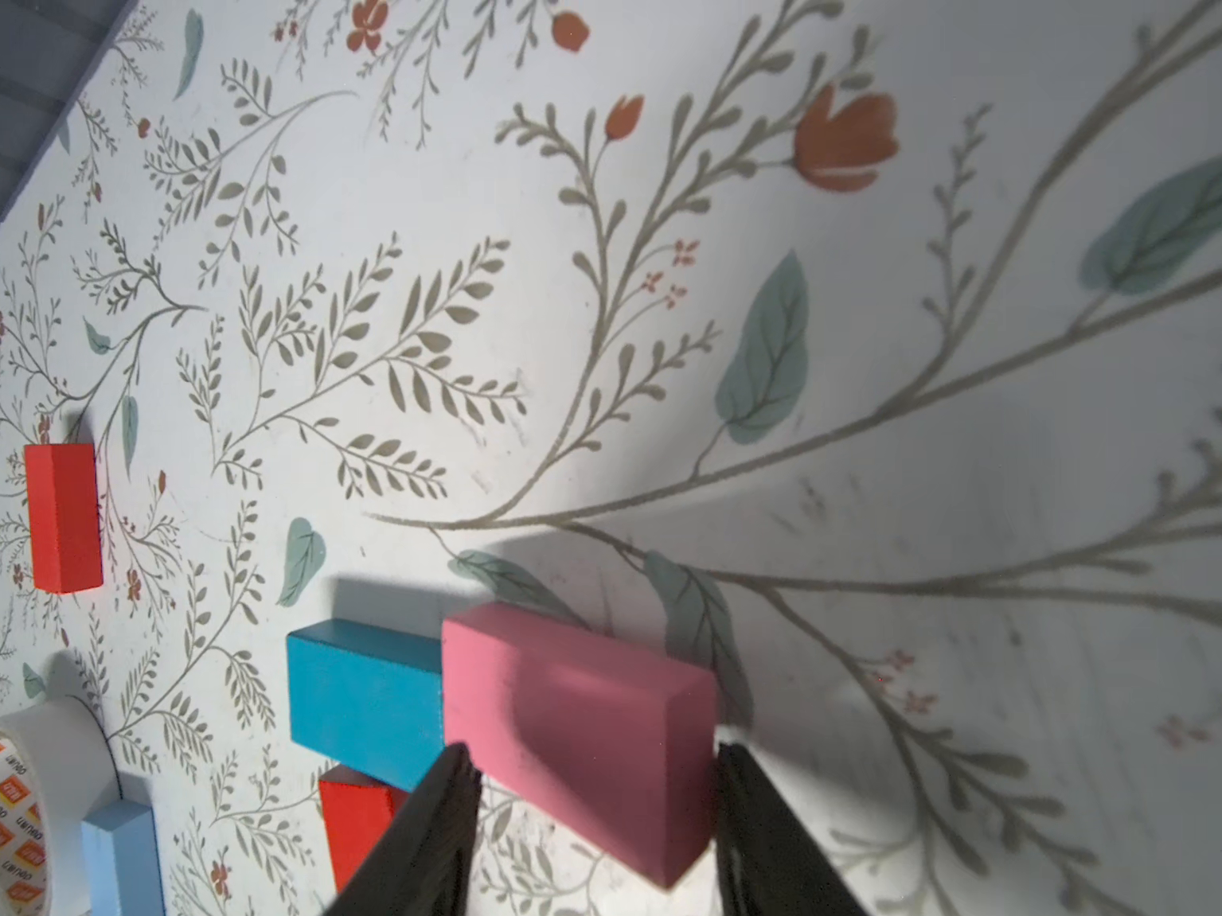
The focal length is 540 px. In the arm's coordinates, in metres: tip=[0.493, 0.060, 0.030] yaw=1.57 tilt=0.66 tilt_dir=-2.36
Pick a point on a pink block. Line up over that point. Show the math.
Pink block: pixel (577, 729)
Where the gripper would land: (602, 773)
Offset right in the image ~ -0.003 m
Offset up in the image ~ 0.009 m
Image right, in the arm's axes = (cos(yaw), sin(yaw)) = (cos(1.57), sin(1.57)) = (0.001, 1.000)
Image up, in the arm's axes = (-sin(yaw), cos(yaw)) = (-1.000, 0.001)
Move = offset right * image right + offset up * image up = -0.003 * (0.001, 1.000) + 0.009 * (-1.000, 0.001) = (-0.009, -0.003) m
Target = tip + move = (0.493, 0.060) + (-0.009, -0.003) = (0.484, 0.057) m
Distance to move = sqrt((-0.009)**2 + (-0.003)**2) = 0.009 m
Already lined up (within 0.02 m)? 0.009 < 0.02, so yes
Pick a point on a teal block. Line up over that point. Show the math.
Teal block: pixel (362, 701)
Where the gripper would land: (602, 773)
Offset right in the image ~ -0.071 m
Offset up in the image ~ -0.004 m
Image right, in the arm's axes = (cos(yaw), sin(yaw)) = (cos(1.57), sin(1.57)) = (0.001, 1.000)
Image up, in the arm's axes = (-sin(yaw), cos(yaw)) = (-1.000, 0.001)
Move = offset right * image right + offset up * image up = -0.071 * (0.001, 1.000) + (-0.004) * (-1.000, 0.001) = (0.004, -0.071) m
Target = tip + move = (0.493, 0.060) + (0.004, -0.071) = (0.497, -0.011) m
Distance to move = sqrt(0.004**2 + (-0.071)**2) = 0.071 m
Already lined up (within 0.02 m)? 0.071 >= 0.02, so no
